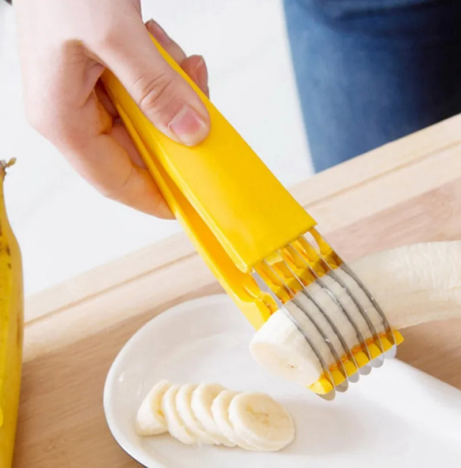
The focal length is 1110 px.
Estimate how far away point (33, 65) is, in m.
0.50
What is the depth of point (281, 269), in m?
0.46
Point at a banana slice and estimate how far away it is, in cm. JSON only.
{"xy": [261, 421], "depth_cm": 51.2}
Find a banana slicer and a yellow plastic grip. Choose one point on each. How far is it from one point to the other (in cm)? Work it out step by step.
Banana slicer: pixel (251, 231), depth ~ 45.1 cm
Yellow plastic grip: pixel (219, 181), depth ~ 45.8 cm
Gap across the image ~ 2.4 cm
Depth gap = 45.8 - 45.1 = 0.7 cm
Distance = sqrt(gap across the image**2 + depth gap**2) = sqrt(2.4**2 + 0.7**2) = 2.5 cm
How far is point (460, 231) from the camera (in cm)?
59.5
